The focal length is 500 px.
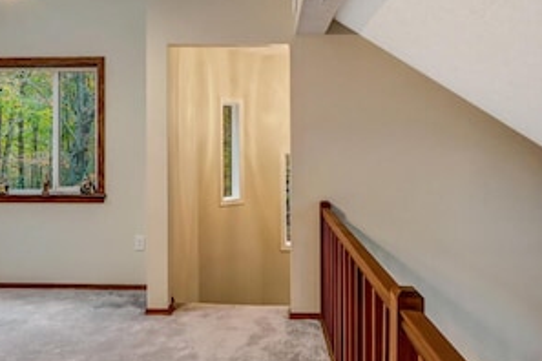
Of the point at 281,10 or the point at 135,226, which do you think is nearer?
the point at 281,10

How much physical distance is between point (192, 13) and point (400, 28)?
4.99 ft

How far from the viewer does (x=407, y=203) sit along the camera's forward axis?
3522 millimetres

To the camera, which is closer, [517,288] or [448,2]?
[448,2]

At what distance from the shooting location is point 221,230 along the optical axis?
5.15 metres

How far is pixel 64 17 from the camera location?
4.17 meters

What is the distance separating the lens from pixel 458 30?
226 centimetres

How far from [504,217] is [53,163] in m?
3.67

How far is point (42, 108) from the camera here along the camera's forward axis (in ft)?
14.2

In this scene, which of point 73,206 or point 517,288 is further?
point 73,206

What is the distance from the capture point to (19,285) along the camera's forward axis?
4311 mm

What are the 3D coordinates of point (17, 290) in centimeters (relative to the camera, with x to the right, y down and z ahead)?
(-219, 93, 425)

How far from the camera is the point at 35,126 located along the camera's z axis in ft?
14.3

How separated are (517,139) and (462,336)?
1400 millimetres

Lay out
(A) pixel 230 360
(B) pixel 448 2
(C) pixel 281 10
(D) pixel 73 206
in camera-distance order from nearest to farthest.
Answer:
(B) pixel 448 2
(A) pixel 230 360
(C) pixel 281 10
(D) pixel 73 206

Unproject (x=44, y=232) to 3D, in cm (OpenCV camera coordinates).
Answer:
(-199, 44, 431)

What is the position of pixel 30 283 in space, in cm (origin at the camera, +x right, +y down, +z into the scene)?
(-211, 89, 432)

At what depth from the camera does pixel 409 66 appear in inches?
136

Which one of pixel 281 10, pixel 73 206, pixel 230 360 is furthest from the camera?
pixel 73 206

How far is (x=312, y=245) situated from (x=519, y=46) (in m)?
1.95

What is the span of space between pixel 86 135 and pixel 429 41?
3.05 meters

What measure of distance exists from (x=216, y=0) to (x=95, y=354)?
2451 millimetres

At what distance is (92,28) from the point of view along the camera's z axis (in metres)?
4.18
